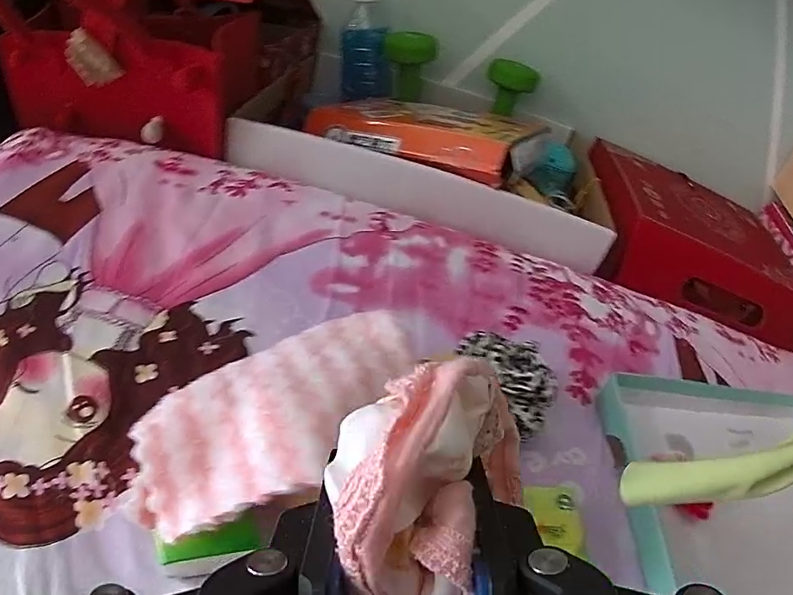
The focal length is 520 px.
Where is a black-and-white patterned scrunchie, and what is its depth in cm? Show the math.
Position in the image: (518, 373)
Opposite edges: (483, 331), (545, 413)
Apparent size = sqrt((545 - 483)^2 + (413 - 331)^2) = 103 px
Actual size ≈ 6.5 cm
Distance = focal length * actual size / apparent size = 520 * 6.5 / 103 = 32.8 cm
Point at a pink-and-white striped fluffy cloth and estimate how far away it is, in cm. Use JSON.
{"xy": [266, 418], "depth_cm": 20.7}
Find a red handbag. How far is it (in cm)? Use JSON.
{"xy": [116, 50], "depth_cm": 38.6}
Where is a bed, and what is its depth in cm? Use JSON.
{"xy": [418, 259], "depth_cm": 42.6}
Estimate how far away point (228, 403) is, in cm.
21.3
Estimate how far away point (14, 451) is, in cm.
22.0
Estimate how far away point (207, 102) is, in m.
0.428
